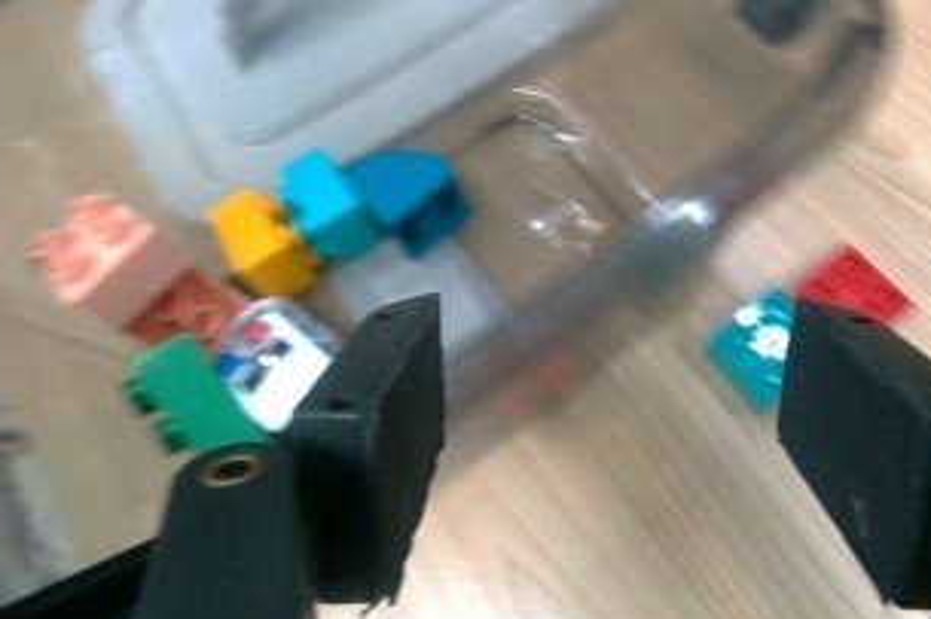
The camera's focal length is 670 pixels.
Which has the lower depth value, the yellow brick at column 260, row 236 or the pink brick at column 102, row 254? the pink brick
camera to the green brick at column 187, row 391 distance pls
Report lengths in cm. 20.5 cm
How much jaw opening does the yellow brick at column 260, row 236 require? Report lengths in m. 0.026 m
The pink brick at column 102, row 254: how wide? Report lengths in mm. 37 mm
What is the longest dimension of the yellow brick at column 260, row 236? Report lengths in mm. 42 mm
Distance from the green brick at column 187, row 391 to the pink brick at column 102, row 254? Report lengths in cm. 5.0 cm
